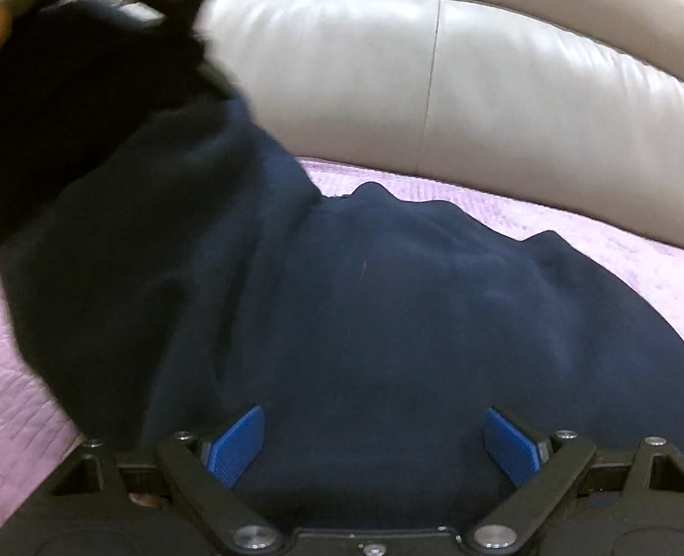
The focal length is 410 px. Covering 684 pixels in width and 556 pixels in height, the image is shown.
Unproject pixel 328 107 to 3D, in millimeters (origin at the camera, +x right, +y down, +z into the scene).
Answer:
(-27, -283, 637)

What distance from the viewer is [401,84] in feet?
2.005

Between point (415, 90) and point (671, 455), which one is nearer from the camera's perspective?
point (671, 455)

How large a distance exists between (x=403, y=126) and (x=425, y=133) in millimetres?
39

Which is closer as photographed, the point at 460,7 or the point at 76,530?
the point at 76,530

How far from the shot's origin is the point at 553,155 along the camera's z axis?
62.3 centimetres

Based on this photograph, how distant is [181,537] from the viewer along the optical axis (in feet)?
0.162

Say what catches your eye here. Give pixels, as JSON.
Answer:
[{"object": "garment", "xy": [427, 318]}]

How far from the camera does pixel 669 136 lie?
0.561 meters

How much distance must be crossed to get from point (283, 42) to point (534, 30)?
1.405 feet

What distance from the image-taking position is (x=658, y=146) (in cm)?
57.2

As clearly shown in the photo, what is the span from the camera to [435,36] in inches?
22.70

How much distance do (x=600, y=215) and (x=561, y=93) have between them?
0.781 feet

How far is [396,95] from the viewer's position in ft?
2.036

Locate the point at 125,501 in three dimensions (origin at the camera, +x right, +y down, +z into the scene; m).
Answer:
(-0.039, 0.038, 0.057)

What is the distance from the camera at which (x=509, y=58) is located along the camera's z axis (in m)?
0.576

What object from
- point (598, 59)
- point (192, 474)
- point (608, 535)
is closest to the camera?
point (608, 535)

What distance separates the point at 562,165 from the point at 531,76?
0.168 metres
